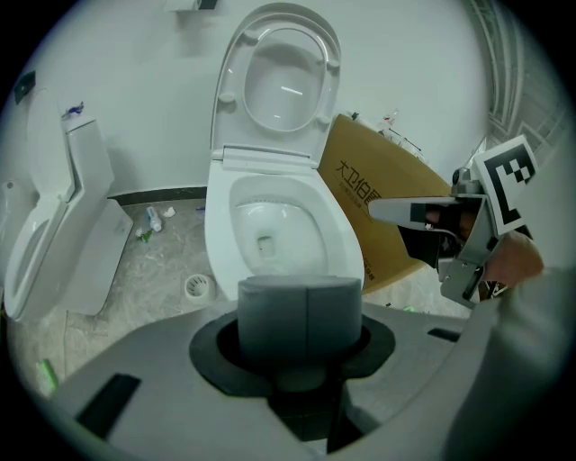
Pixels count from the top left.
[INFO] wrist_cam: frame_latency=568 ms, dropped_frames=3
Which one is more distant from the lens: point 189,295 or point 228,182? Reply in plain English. Of point 189,295 and point 228,182, the one with the larger depth is point 189,295.
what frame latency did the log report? The log reported a frame latency of 568 ms.
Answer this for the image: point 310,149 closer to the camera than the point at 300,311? no
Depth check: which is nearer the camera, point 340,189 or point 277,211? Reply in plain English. Measured from the camera, the closer of point 340,189 and point 277,211 is point 277,211.
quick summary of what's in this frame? A fisheye view of a white toilet with its lid up, a second white toilet on the left, a cardboard box on the right, and grey gripper hardware in the foreground.
